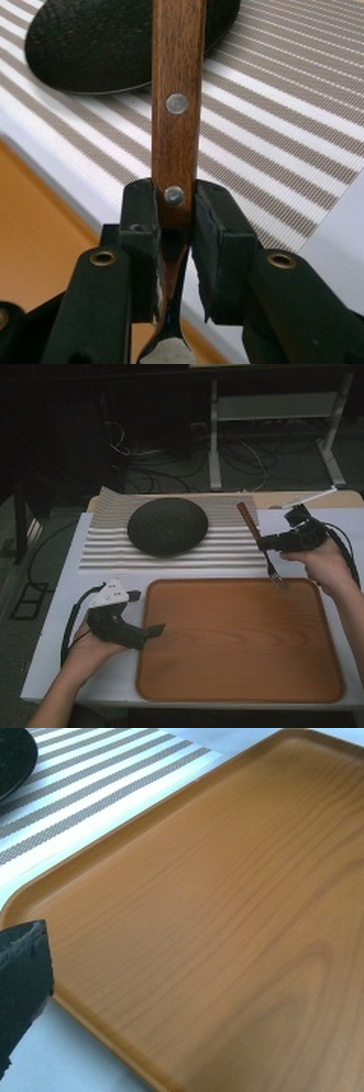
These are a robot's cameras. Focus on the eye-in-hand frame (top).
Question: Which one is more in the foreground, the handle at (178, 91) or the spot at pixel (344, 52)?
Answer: The handle at (178, 91).

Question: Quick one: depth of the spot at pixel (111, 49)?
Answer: 30.6 cm.

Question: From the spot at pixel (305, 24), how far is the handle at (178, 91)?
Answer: 26.4 cm.

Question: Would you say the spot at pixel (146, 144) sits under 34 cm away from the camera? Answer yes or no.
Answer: Yes.

